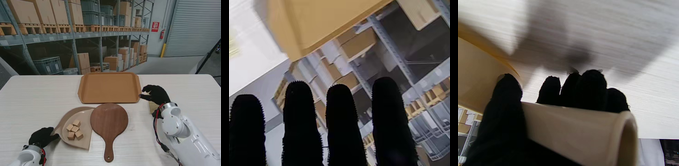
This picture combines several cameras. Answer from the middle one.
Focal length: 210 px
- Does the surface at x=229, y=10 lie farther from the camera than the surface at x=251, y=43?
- No
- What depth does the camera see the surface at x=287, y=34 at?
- 27.8 cm
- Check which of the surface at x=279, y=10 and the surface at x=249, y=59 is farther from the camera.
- The surface at x=249, y=59
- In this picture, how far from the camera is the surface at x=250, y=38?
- 26.3 cm
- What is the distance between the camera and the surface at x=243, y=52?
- 27.9 cm
